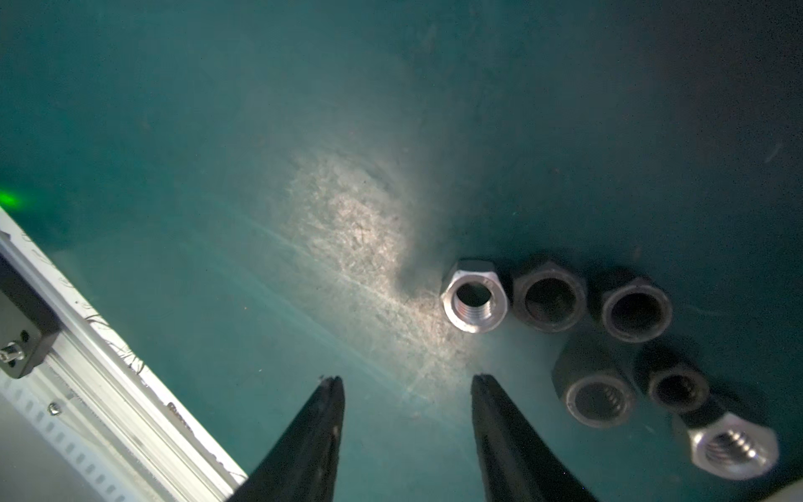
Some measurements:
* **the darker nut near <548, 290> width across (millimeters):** 27
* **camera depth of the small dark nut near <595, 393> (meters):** 0.11
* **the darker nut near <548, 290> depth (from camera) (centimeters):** 11
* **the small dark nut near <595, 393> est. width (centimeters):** 2
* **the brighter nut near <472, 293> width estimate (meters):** 0.02
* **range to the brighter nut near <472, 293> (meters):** 0.12
